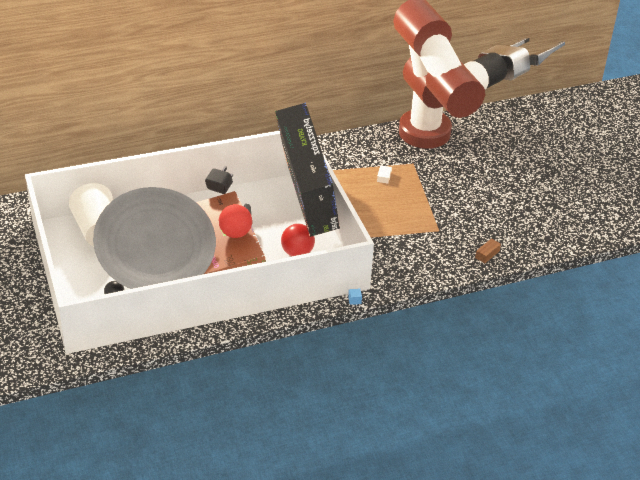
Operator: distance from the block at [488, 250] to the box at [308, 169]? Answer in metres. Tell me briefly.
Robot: About 0.43 m.
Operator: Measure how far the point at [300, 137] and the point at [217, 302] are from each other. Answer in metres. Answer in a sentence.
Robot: It comes to 0.36 m.
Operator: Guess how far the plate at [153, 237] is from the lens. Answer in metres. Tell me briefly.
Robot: Roughly 2.31 m from the viewpoint.
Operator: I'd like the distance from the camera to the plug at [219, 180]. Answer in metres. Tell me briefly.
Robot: Roughly 2.42 m.
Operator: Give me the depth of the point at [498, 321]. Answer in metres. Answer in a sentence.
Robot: The depth is 3.29 m.
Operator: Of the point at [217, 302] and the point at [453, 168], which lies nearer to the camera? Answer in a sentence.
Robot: That would be the point at [217, 302].
